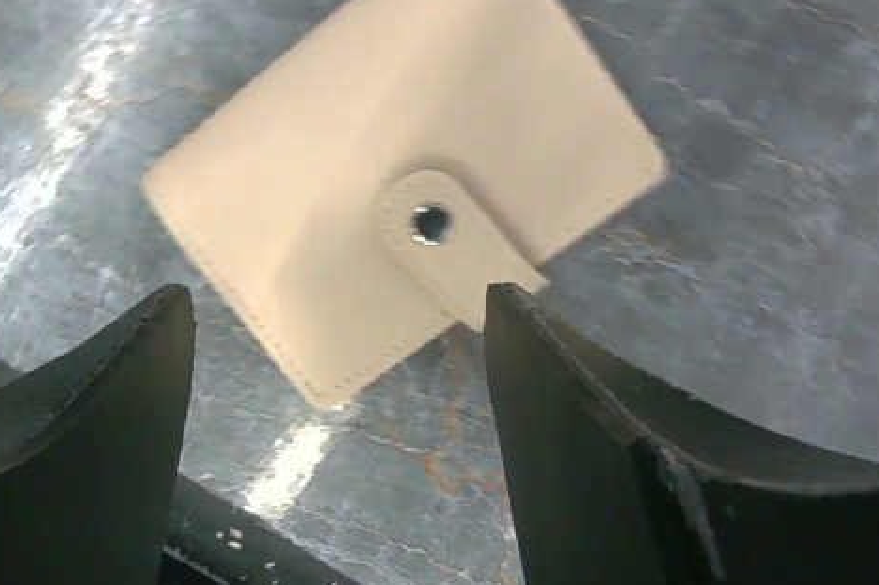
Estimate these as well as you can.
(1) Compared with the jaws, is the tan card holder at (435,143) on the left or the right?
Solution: Right
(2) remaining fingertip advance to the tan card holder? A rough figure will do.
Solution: Approx. 5 cm
